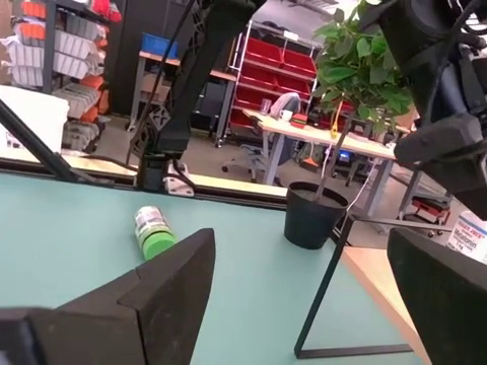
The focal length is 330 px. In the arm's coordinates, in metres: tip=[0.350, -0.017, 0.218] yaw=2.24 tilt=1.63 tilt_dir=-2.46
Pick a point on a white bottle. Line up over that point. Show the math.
White bottle: pixel (485, 239)
Where the gripper would land: below the picture
Offset right in the picture ~ 0.208 m
Offset up in the picture ~ 0.178 m
Picture right, in the arm's axes = (cos(yaw), sin(yaw)) = (cos(2.24), sin(2.24)) = (-0.620, 0.784)
Picture up, in the arm's axes = (-sin(yaw), cos(yaw)) = (-0.784, -0.620)
Move = offset right * picture right + offset up * picture up = 0.208 * (-0.620, 0.784) + 0.178 * (-0.784, -0.620) = (-0.269, 0.053) m
New position = tip + move = (0.350, -0.017) + (-0.269, 0.053) = (0.081, 0.036) m
Distance to move = sqrt((-0.269)**2 + 0.053**2) = 0.274 m
Lined up already (within 0.02 m)? 0.274 >= 0.02, so no
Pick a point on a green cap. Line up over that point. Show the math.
Green cap: pixel (160, 239)
Where the gripper would land: below the picture
Offset right in the picture ~ -0.114 m
Offset up in the picture ~ 0.293 m
Picture right, in the arm's axes = (cos(yaw), sin(yaw)) = (cos(2.24), sin(2.24)) = (-0.620, 0.784)
Picture up, in the arm's axes = (-sin(yaw), cos(yaw)) = (-0.784, -0.620)
Move = offset right * picture right + offset up * picture up = -0.114 * (-0.620, 0.784) + 0.293 * (-0.784, -0.620) = (-0.159, -0.271) m
New position = tip + move = (0.350, -0.017) + (-0.159, -0.271) = (0.191, -0.288) m
Distance to move = sqrt((-0.159)**2 + (-0.271)**2) = 0.314 m
Lined up already (within 0.02 m)? 0.314 >= 0.02, so no
